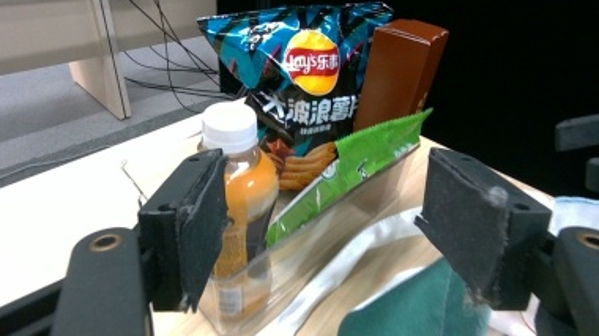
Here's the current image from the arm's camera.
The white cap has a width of 2.9 centimeters.
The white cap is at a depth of 18.6 centimeters.
